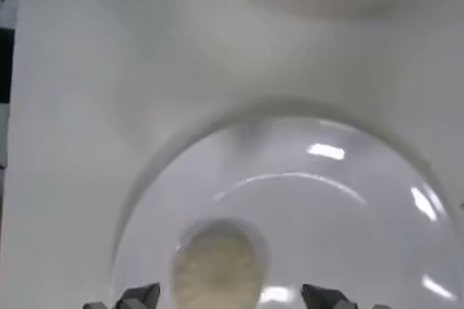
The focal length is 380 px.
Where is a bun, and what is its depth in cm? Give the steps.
Pixel: (217, 272)
Edge pixels: (172, 272), (265, 272)
Size in the image = 265 − 172 = 93 px
Real size ≈ 8.6 cm
Depth = focal length × real size / size in the image = 380 × 8.6 / 93 = 35.1 cm
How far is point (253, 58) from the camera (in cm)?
35.5
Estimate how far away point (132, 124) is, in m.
0.353
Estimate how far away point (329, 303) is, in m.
0.191
